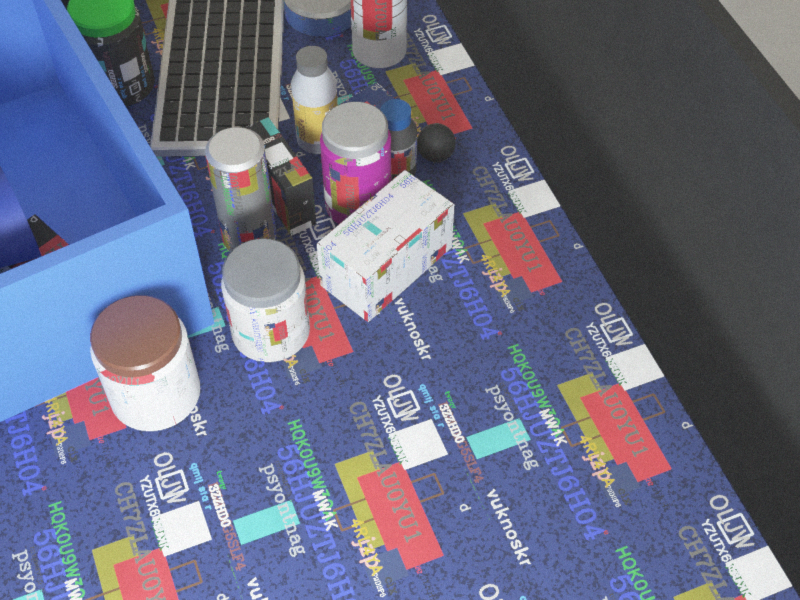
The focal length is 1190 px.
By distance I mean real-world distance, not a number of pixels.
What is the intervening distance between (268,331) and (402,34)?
413mm

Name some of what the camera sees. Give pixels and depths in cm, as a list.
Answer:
- jar [145,362]: 96.7 cm

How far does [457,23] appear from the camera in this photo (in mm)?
1710

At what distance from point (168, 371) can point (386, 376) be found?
204 millimetres

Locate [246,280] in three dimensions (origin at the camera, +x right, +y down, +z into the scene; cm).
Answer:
(-13.1, -1.7, 101.8)

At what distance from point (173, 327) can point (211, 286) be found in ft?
0.512

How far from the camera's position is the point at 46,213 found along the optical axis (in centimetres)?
118.5

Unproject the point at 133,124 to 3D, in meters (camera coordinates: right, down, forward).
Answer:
(-0.230, -0.151, 1.028)

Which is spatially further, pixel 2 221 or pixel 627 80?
pixel 627 80

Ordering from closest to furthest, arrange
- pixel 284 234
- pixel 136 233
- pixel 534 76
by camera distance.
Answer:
pixel 136 233, pixel 284 234, pixel 534 76

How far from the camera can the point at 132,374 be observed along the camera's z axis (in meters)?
0.971

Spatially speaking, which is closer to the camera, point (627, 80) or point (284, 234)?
point (284, 234)

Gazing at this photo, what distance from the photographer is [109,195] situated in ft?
3.932

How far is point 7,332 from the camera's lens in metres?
0.971

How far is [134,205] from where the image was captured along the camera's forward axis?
1.161 meters

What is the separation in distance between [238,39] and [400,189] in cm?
31.9

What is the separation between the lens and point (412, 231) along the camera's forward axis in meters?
1.090

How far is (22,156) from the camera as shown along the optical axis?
1.228 metres
